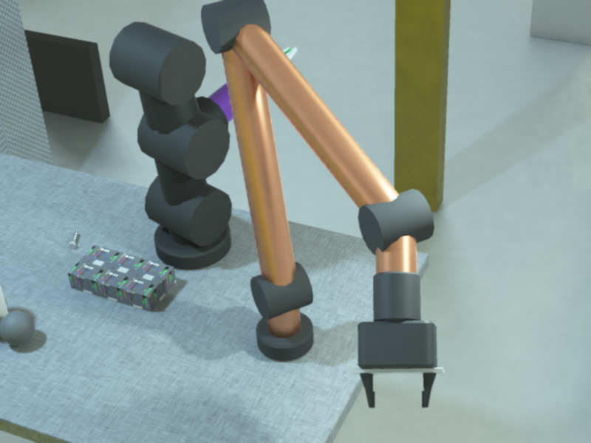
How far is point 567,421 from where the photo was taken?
2.623 metres

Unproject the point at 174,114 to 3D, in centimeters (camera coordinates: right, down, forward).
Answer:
(-19.4, -17.2, 176.8)

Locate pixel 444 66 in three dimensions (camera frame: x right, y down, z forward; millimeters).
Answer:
(408, -424, 3024)

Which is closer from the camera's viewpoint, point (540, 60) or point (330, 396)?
point (330, 396)

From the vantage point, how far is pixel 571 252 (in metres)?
3.120

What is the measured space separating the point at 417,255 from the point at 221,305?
0.361 m

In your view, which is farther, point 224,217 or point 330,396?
point 224,217

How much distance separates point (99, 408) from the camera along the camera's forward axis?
1.703m

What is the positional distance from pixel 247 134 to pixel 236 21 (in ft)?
0.553

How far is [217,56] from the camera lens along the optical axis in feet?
13.562

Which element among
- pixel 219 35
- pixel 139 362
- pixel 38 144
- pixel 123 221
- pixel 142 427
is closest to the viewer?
pixel 219 35

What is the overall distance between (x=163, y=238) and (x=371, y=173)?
0.626 meters

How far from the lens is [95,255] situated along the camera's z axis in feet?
6.392

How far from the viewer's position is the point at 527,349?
111.13 inches

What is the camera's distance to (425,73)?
3030 millimetres

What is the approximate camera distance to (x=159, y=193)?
192.9cm

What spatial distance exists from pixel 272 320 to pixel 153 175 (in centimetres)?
186.4
